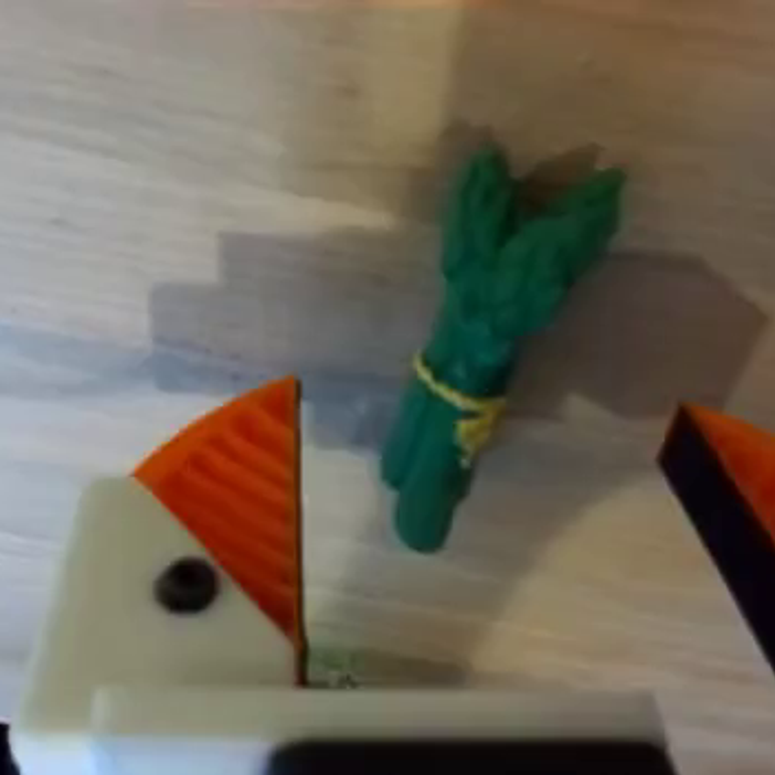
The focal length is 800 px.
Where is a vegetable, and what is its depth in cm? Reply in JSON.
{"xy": [491, 341], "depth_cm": 17.2}
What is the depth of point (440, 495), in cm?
19.9
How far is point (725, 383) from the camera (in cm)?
20.2
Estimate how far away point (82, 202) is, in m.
0.18
